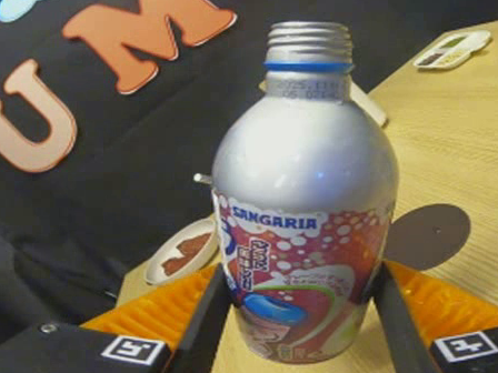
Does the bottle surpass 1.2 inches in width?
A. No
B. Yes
B
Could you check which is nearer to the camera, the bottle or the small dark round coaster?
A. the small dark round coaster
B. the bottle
B
